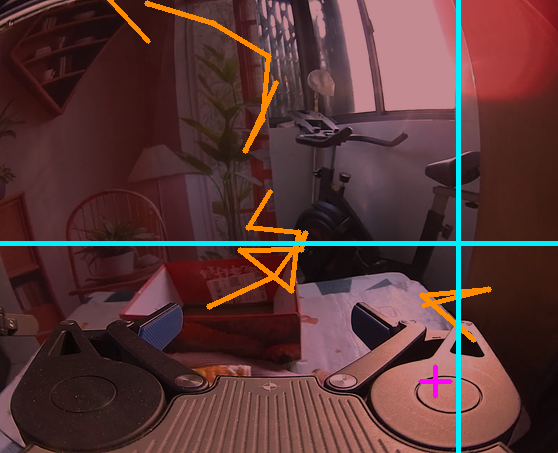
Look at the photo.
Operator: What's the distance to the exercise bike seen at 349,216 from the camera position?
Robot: 115.6 centimeters
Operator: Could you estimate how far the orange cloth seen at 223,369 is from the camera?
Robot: 31.9 centimeters
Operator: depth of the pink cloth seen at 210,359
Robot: 35.5 centimeters
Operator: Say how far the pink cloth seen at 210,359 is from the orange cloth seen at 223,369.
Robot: 4.5 centimeters
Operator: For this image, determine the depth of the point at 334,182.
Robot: 123.7 centimeters
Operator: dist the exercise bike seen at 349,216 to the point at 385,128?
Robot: 49.9 centimeters
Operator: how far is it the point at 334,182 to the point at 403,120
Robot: 47.6 centimeters
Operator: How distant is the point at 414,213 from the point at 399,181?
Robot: 17.3 centimeters
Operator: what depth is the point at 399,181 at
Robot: 113.2 centimeters
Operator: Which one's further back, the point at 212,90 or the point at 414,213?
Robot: The point at 414,213
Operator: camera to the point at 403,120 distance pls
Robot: 100.8 centimeters
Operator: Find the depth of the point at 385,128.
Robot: 111.3 centimeters
